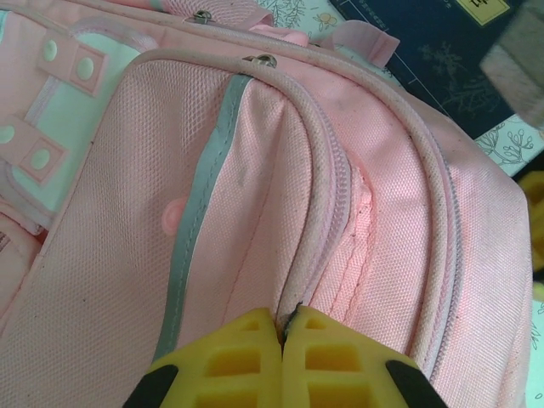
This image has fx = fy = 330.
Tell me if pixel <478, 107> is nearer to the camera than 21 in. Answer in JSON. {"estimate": true}
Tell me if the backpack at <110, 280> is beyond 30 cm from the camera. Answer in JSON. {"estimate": false}
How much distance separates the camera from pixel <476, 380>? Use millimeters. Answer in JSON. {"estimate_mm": 116}
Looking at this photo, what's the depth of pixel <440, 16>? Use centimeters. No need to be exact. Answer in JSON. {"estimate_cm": 29}
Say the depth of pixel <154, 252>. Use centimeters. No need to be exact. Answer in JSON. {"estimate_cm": 13}
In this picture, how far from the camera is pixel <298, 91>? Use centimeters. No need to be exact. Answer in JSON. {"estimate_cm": 10}
